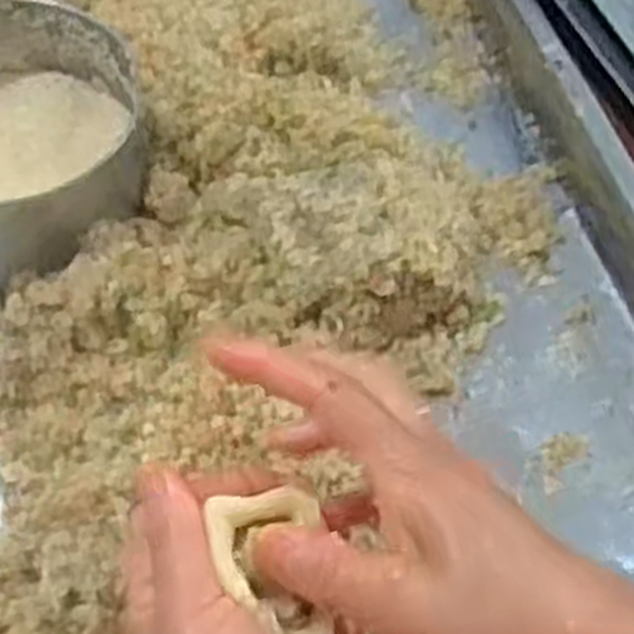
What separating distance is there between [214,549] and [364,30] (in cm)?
41.3

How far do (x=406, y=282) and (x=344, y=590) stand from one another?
0.733 feet

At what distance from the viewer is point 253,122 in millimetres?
631

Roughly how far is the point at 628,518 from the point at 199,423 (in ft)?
0.66

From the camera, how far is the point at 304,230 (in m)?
0.56

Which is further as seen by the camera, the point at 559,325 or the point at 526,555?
the point at 559,325

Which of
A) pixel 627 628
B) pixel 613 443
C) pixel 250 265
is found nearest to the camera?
pixel 627 628

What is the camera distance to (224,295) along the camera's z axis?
57.7 cm

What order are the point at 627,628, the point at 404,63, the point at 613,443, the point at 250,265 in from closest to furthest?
the point at 627,628
the point at 613,443
the point at 250,265
the point at 404,63

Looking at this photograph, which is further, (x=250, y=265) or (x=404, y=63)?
(x=404, y=63)

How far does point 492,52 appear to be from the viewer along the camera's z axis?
2.192ft

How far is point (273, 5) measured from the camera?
66.4 cm

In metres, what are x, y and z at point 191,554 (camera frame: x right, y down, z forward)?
(-0.041, 0.078, 0.366)

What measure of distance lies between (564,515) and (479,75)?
10.97 inches

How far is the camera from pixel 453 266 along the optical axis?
54.8 cm

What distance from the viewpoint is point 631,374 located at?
54.0 centimetres

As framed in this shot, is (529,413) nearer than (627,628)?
No

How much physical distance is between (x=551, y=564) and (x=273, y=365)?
0.11 meters

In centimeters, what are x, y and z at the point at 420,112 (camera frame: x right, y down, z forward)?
(6.0, -11.8, 65.4)

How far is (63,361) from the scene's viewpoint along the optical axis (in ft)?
1.81

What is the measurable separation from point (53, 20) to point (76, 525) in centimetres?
26.9

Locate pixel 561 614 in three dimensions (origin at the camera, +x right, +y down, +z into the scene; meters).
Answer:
(0.072, 0.087, 0.329)

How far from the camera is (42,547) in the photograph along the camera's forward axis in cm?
49.9
